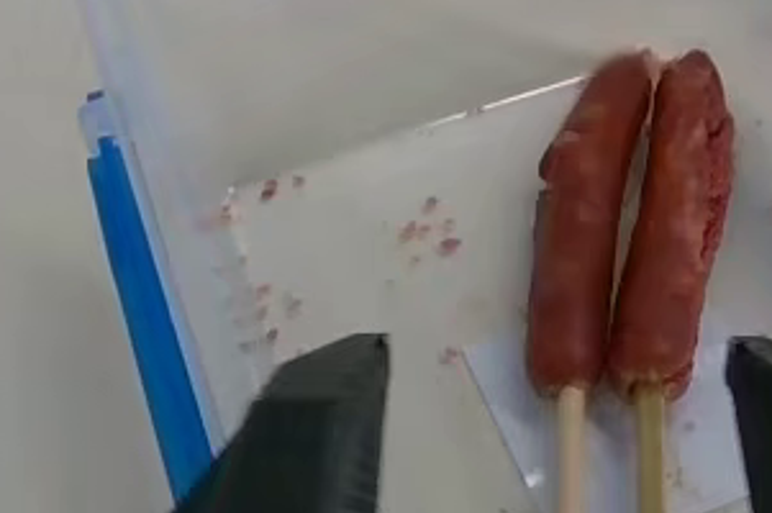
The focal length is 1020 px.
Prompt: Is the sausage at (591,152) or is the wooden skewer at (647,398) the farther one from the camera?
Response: sausage

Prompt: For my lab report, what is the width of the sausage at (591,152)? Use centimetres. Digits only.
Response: 1.7

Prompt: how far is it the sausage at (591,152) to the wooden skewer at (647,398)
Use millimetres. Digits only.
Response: 59

